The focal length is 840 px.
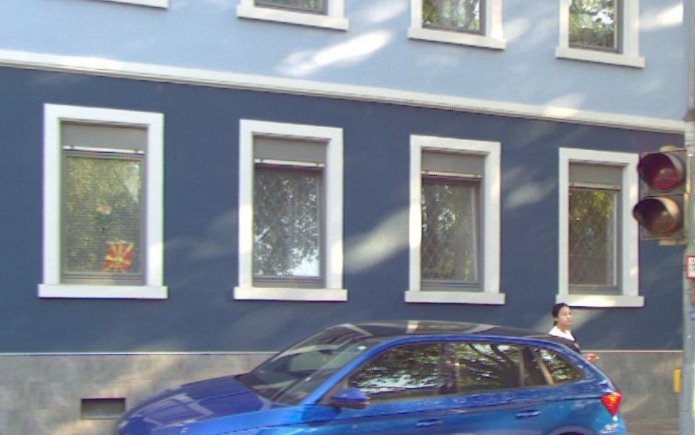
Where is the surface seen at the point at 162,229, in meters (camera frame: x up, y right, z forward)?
(-0.14, -2.19, 9.98)

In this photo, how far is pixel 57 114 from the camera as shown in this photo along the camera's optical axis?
383 inches

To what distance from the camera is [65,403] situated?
30.7 ft

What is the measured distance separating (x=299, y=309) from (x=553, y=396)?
4370mm

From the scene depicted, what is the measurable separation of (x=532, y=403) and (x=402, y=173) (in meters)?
4.91

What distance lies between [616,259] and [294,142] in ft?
16.5

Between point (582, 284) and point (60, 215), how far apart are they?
7124 mm

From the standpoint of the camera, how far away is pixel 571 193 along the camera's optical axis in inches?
582

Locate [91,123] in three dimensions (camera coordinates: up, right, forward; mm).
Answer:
(1038, -2979, 9951)

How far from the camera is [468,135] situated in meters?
11.5

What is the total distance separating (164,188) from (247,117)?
133 centimetres

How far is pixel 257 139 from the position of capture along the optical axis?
1059cm

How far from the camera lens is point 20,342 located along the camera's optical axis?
9325 millimetres

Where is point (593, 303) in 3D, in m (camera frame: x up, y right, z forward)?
(-1.18, 3.49, 11.83)

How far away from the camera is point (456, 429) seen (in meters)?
6.26

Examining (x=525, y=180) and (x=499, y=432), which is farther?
(x=525, y=180)

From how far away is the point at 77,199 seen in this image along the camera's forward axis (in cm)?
998

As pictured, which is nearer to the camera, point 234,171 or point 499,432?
point 499,432

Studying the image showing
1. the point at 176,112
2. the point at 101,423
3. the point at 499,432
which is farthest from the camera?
the point at 176,112

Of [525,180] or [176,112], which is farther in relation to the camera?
[525,180]

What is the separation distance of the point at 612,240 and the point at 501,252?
1.97 meters

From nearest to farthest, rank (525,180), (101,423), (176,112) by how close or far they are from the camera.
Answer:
(101,423), (176,112), (525,180)

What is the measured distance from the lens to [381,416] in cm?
606
